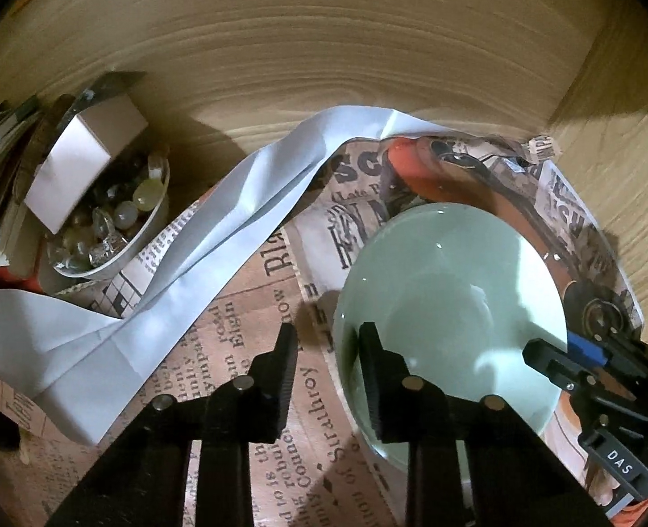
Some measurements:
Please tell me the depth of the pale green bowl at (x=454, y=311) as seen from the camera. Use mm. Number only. 155
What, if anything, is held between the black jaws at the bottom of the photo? Nothing appears to be held between the black jaws.
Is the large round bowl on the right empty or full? The bowl looks empty.
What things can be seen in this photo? There is a pale green bowl, a creased white strip, printed newspaper, a small white container of shiny round beads, a small white box, black gripper jaws and a wood-grain surface.
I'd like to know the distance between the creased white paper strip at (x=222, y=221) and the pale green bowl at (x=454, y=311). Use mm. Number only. 153
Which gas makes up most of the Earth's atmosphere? Nitrogen makes up most of the Earth's atmosphere.
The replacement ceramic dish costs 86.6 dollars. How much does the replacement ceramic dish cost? It costs 86.6 dollars.
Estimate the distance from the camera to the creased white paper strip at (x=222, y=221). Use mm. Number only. 158
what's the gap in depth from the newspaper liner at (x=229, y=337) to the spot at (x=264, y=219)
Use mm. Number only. 30
